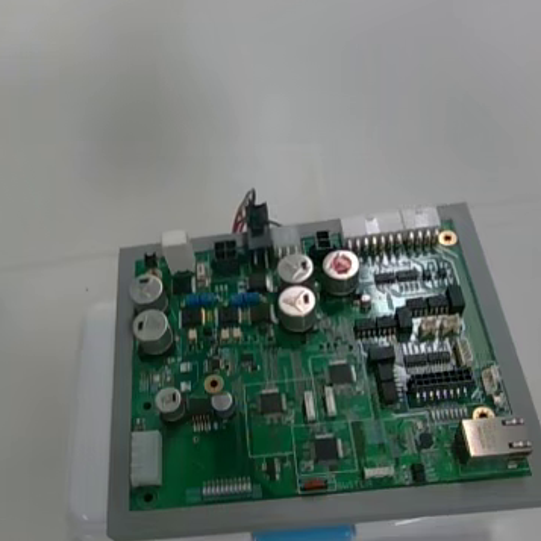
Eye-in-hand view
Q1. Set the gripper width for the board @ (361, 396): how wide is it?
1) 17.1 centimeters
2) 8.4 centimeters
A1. 1

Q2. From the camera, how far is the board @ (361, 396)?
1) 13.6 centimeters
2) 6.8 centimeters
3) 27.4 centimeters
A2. 3

